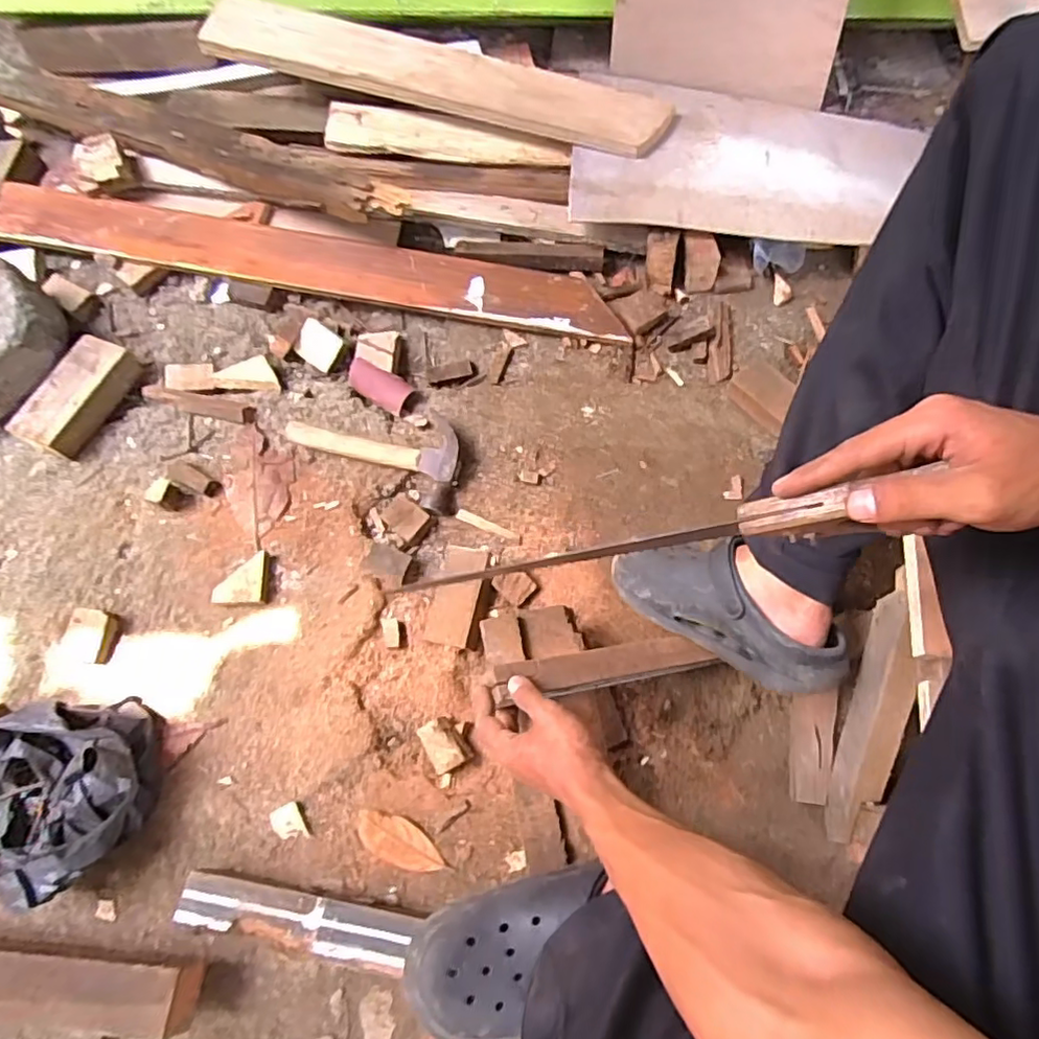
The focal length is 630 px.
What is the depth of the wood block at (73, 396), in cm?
78.1
